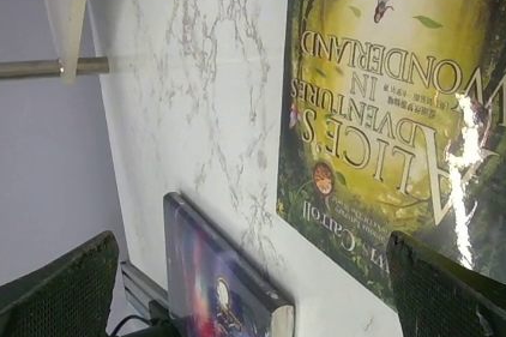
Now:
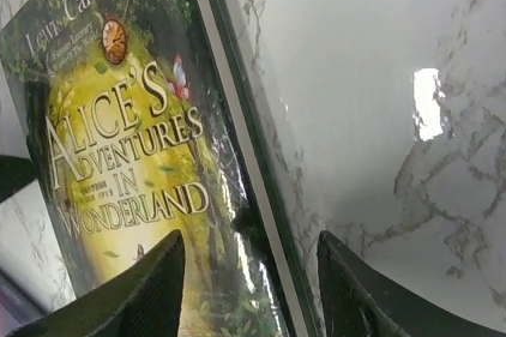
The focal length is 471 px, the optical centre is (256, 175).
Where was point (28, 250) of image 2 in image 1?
[226, 193]
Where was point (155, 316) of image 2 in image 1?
on the gripper
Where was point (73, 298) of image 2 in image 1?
[261, 231]
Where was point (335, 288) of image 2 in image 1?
on the gripper
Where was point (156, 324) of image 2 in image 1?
on the gripper
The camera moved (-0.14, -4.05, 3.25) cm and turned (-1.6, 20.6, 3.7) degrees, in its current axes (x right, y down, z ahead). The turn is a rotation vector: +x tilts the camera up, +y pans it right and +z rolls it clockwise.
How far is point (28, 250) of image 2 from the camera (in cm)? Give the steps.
Match in image 1: (226, 193)
Lens distortion: small
Without the rotation = (226, 193) rotated by (1.6, -20.6, -3.7) degrees = (45, 189)
Disparity in y = 189 - 250 = -61 px
Pixels from centre = 189 - 175 = 14 px
Depth = (focal length * move down - pixels from centre * move ahead) / disparity = (471 * (-4.05) - 14 * 3.25) / (-61) = (-1907.55 - 45.5) / (-61) = -1953.05 / (-61) = 32.0 cm
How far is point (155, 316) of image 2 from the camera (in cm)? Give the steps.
Match in image 1: it moves with the camera, so can't triangulate
Depth: about 10.3 cm
